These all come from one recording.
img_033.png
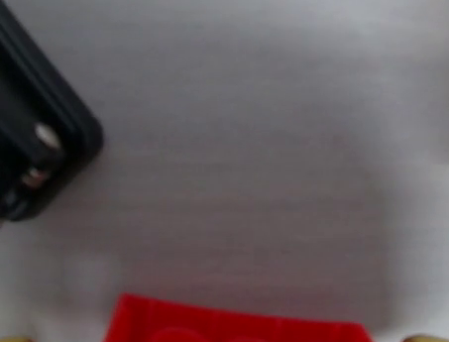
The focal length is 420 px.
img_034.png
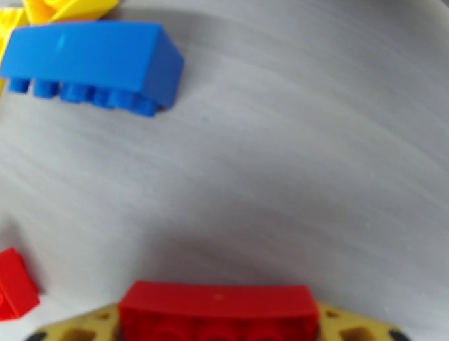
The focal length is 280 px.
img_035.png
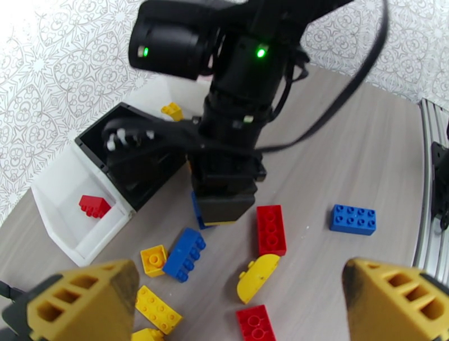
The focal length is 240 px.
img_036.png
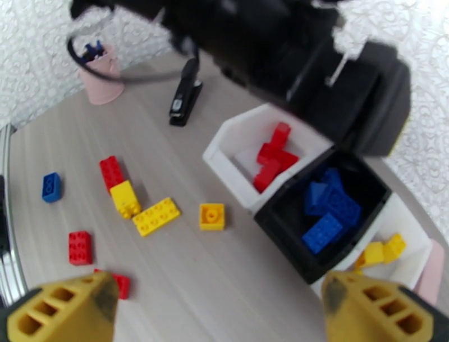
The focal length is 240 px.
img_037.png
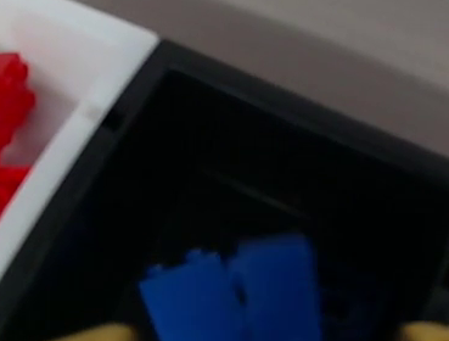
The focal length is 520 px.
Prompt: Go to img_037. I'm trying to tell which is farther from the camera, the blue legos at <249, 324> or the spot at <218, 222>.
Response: the spot at <218, 222>

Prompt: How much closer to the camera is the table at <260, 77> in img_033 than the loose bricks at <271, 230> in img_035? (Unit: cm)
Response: 18.6 centimetres

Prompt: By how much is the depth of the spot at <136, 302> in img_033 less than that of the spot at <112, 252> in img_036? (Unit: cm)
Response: 20.6 centimetres

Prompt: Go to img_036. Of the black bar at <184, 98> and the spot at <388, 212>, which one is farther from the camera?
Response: the black bar at <184, 98>

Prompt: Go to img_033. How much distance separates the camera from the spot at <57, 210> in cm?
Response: around 9.1 centimetres

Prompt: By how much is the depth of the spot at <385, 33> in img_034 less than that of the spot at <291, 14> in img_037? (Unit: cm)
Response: 18.3 centimetres

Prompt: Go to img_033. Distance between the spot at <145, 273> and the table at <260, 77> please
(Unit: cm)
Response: around 5.3 centimetres

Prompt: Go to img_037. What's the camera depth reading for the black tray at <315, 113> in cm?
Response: around 15.2 centimetres

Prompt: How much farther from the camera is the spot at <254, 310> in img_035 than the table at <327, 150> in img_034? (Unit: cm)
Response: 11.9 centimetres

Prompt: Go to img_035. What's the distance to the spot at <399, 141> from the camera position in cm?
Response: around 38.0 centimetres

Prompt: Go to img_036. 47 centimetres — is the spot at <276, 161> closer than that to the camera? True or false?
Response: true

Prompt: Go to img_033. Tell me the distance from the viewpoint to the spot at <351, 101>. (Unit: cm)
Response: around 9.2 centimetres

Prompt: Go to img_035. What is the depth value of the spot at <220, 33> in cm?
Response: around 15.3 centimetres

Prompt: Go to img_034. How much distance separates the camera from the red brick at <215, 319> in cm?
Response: around 7.0 centimetres

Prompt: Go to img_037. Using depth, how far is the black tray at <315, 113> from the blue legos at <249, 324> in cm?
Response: around 7.5 centimetres

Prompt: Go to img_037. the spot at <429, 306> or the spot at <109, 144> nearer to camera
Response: the spot at <429, 306>

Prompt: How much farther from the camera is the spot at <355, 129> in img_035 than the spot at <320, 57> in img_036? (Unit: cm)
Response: 32.1 centimetres

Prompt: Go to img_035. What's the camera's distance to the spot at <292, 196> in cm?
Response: around 32.5 centimetres

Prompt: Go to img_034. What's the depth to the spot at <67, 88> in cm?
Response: around 6.8 centimetres

